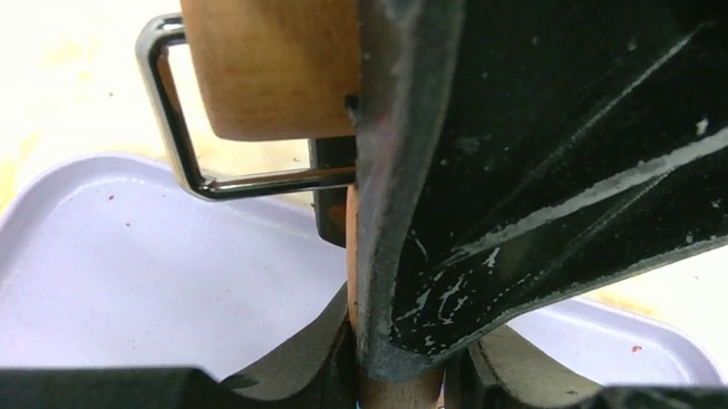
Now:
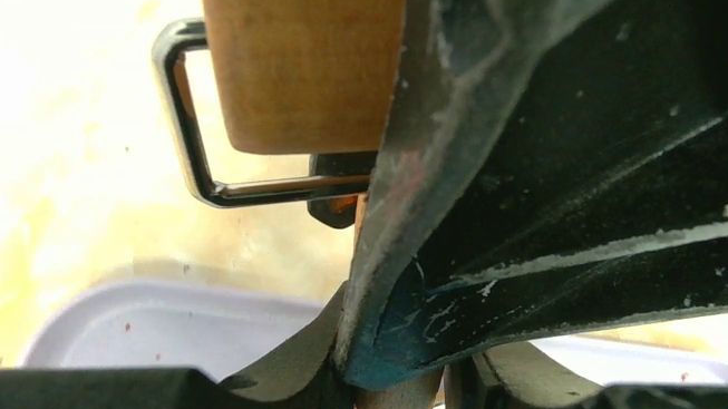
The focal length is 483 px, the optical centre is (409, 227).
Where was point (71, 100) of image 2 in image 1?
[72, 55]
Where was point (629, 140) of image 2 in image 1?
moved
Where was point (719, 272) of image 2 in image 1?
moved
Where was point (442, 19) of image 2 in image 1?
moved
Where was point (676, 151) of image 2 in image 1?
moved
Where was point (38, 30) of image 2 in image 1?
[54, 1]
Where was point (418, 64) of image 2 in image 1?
moved
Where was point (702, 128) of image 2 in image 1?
moved
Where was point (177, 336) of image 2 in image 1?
[127, 247]
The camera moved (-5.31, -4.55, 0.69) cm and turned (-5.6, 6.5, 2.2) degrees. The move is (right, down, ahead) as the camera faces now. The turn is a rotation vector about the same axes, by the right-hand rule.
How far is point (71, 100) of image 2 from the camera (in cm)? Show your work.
In image 1: (72, 55)
Lens distortion: small
Corrected for the turn = (72, 55) rotated by (5.6, -6.5, -2.2) degrees = (-43, -4)
Shift in x = -43 − 71 = -114 px
Pixels from centre = -43 − 409 = -452 px
Depth = (focal length × move right − pixels from centre × move ahead) / shift = (483 × (-5.31) − (-452) × 0.69) / (-114) = (-2564.73 − (-311.88)) / (-114) = -2252.85 / (-114) = 19.8 cm
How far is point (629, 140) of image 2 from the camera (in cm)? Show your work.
In image 1: it moved, so can't triangulate
Estimated depth ≈ 5.1 cm
